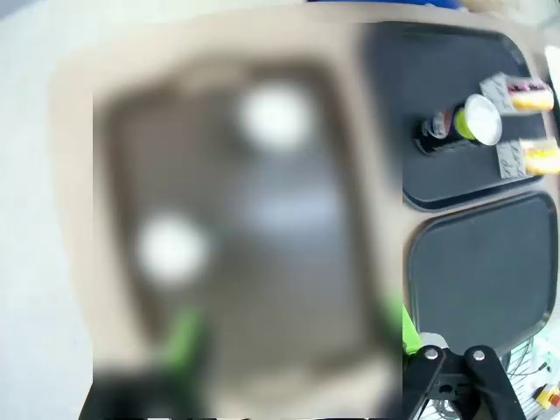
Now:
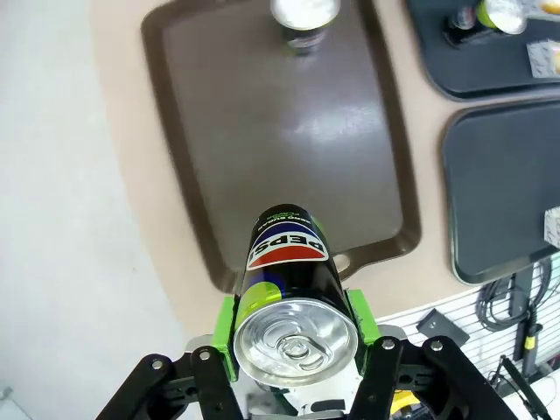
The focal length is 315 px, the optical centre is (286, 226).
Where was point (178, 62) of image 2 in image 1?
[139, 157]
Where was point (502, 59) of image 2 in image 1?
[472, 162]
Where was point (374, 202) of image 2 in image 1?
[337, 318]
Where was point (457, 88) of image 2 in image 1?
[426, 198]
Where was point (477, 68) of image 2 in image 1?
[447, 175]
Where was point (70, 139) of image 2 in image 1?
[20, 221]
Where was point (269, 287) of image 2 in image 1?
out of view
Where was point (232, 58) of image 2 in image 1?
[196, 159]
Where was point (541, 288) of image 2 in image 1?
hidden
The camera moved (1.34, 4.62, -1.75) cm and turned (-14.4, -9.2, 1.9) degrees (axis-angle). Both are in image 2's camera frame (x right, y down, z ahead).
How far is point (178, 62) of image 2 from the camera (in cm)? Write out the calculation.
Match in image 1: (139, 157)
Lens distortion: too large to triangulate
Depth ≈ 34.5 cm
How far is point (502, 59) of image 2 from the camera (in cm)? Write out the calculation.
Match in image 1: (472, 162)
Lens distortion: too large to triangulate
Depth ≈ 32.7 cm
